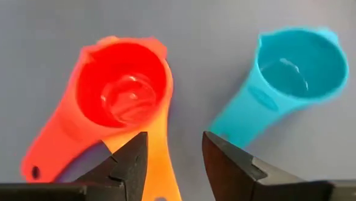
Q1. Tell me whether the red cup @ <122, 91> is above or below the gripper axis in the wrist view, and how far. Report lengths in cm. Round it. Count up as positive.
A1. 1

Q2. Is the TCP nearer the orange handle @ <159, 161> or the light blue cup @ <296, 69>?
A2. orange handle

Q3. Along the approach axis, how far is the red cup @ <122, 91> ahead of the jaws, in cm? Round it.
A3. 8

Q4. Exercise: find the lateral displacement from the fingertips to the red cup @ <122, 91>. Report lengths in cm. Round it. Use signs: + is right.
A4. -4

